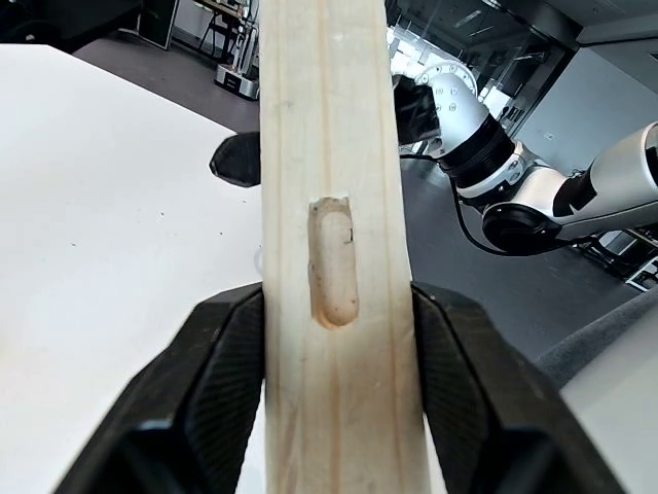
So is the leg @ <330, 154> further from the camera than 4.1 centimetres, would you say? (yes/no)
Answer: Yes
How far away does the surface at <175, 216> sit from the point where this was shot? Spell it out.
Answer: Thirty-two centimetres
From the camera, how far is the surface at <364, 58>? Spell it out.
Answer: Ten centimetres
Which of the surface at <163, 271> and the surface at <357, 290> is at the greater distance from the camera?
Answer: The surface at <163, 271>
